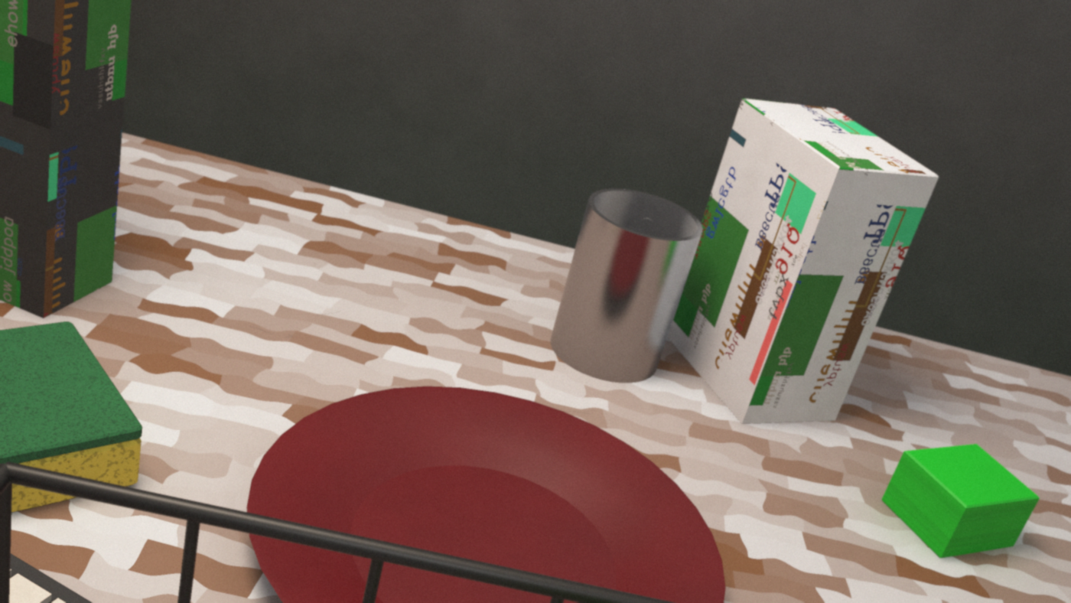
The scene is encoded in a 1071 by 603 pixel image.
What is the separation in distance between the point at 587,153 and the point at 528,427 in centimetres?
43.6

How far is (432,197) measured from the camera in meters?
0.98

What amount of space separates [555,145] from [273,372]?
0.44 m

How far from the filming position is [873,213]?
596 millimetres

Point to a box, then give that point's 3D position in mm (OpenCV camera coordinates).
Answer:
[795, 259], at (139, -22, 600)

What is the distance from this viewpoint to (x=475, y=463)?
543 mm

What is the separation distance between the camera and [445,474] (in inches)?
20.92

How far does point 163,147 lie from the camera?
2.606ft

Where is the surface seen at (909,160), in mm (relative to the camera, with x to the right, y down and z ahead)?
(204, -77, 613)

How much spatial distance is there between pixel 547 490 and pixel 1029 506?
0.829 ft

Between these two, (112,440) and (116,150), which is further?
(116,150)

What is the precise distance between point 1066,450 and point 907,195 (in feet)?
0.75

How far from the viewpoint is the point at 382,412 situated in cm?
54.3

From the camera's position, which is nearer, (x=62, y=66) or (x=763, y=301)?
(x=62, y=66)

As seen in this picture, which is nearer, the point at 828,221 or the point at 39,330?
the point at 39,330

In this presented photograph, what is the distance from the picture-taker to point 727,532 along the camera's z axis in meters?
0.55

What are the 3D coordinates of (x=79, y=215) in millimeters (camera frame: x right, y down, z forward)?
(-231, -44, 570)

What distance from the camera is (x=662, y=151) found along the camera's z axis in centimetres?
94.6
